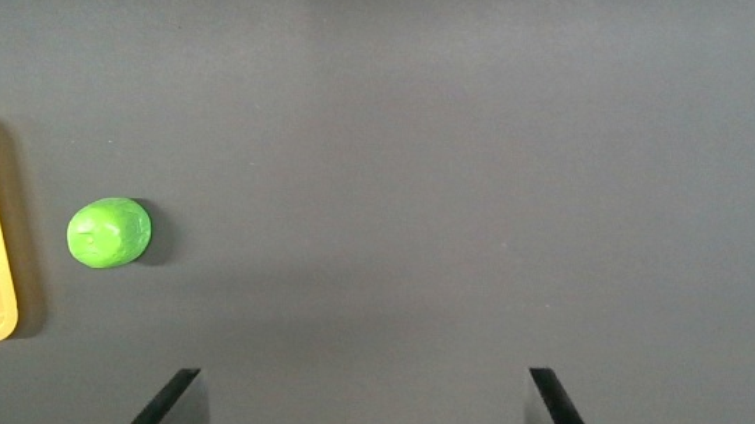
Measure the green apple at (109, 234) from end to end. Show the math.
Real size ≈ 7.4 cm
Edge pixels: (109, 198), (109, 267)
Size in the image = 267 - 198 = 69 px
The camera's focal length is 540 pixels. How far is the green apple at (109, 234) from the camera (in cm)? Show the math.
Distance from the camera = focal length · real size / size in the image = 540 · 7.4 / 69 = 57.9 cm
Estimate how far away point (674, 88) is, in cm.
56.1
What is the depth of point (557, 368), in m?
0.62
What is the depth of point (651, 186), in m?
0.58
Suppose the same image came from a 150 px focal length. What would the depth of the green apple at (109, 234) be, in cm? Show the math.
Distance from the camera = focal length · real size / size in the image = 150 · 7.4 / 69 = 16.1 cm
